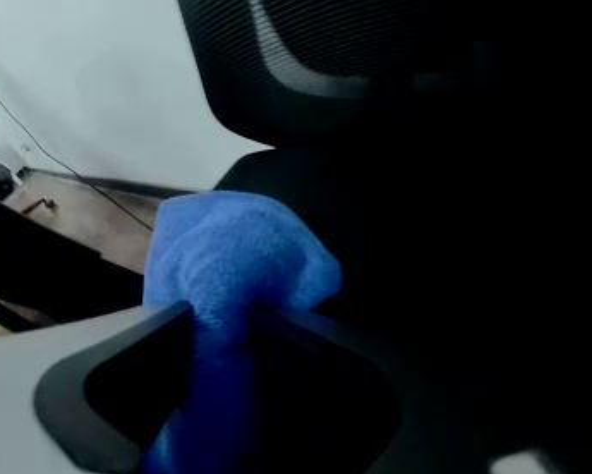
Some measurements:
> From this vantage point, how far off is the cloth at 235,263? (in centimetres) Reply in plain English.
From where the picture was taken, the cloth at 235,263 is about 10.4 cm away.
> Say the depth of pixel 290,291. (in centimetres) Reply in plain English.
Looking through the camera, pixel 290,291 is about 11.7 cm away.
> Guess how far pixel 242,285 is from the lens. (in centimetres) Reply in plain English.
Along the camera's viewing axis, pixel 242,285 is 10.4 cm out.
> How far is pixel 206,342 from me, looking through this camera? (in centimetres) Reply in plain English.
Along the camera's viewing axis, pixel 206,342 is 9.9 cm out.
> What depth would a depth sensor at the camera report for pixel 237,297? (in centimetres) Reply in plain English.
The estimated depth of pixel 237,297 from the camera is 10.3 cm.
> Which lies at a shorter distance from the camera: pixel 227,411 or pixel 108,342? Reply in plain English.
Depth-wise, of pixel 227,411 and pixel 108,342, the nearer is pixel 108,342.
